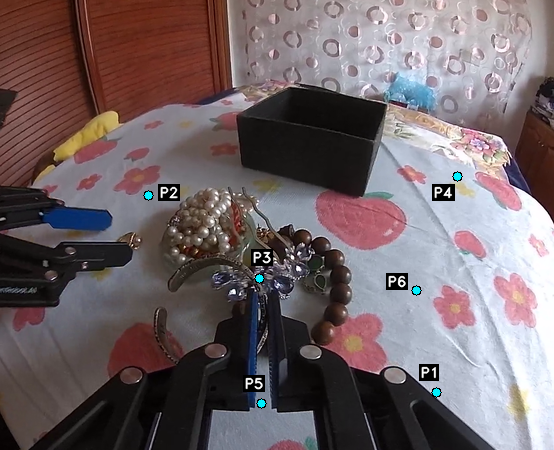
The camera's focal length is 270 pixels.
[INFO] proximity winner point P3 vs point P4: point P3
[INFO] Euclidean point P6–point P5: 12.2 cm
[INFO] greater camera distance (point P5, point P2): point P2
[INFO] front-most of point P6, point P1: point P1
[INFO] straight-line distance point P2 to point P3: 16.0 cm
